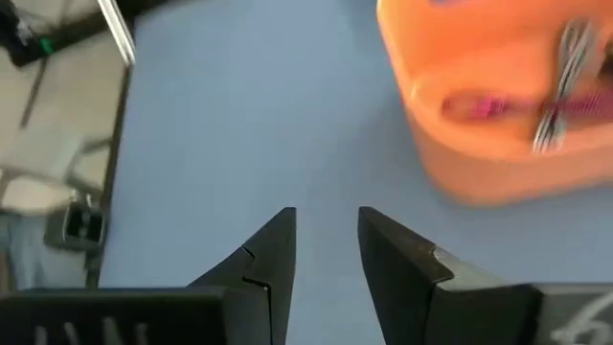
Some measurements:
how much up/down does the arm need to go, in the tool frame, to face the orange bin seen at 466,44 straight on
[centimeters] up 6.4
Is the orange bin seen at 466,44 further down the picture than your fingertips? no
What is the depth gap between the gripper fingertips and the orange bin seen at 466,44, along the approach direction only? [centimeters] 23.7
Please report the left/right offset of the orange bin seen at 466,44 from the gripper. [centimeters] right 15.1
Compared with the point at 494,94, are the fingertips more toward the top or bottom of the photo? bottom
